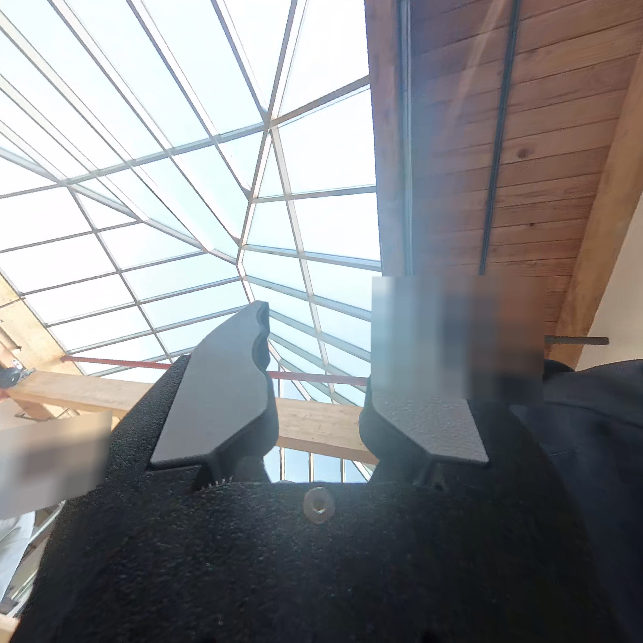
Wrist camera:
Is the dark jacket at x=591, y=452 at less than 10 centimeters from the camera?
nope
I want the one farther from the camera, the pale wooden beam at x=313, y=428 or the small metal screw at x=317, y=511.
pale wooden beam
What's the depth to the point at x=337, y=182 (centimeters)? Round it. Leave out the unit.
319
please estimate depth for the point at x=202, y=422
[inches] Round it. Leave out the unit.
3
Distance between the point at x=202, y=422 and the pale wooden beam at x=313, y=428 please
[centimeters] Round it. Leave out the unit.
331
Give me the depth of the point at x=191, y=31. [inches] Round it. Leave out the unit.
110
